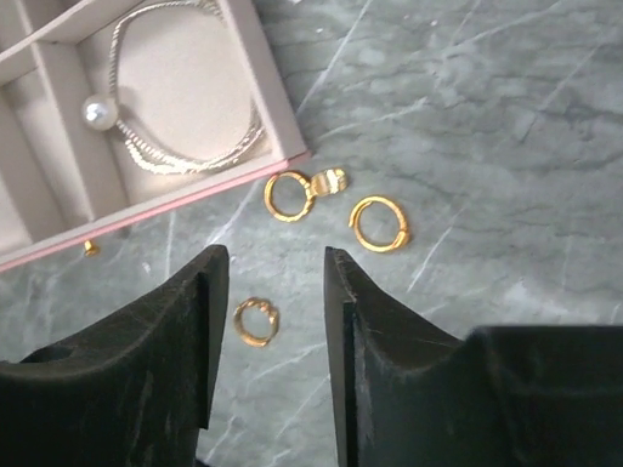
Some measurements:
**Measure the sideways offset of the drawer at column 249, row 40 from the jaws. (Unit: cm) Use a full sentence.**
Seen from the wrist camera, the drawer at column 249, row 40 is offset from the fingertips by 1.1 cm left.

**If the end effector travels 5 cm straight along where it's pointed, does it stop short of the drawer at column 249, row 40? Write 1 for yes and 0 for no.**
1

